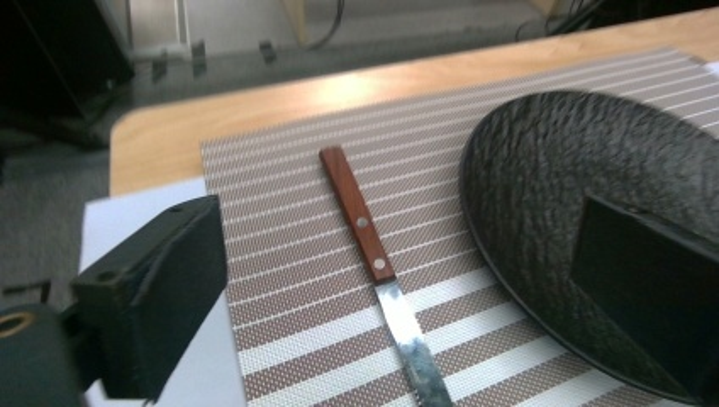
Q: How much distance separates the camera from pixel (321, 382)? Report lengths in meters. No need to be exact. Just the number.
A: 0.17
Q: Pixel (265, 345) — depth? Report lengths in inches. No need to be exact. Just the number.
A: 7
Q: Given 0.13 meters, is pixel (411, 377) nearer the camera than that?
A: No
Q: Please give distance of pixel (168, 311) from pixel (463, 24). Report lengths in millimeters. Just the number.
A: 1791
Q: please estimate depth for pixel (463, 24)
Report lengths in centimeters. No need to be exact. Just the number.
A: 159
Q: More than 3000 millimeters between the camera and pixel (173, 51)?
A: No
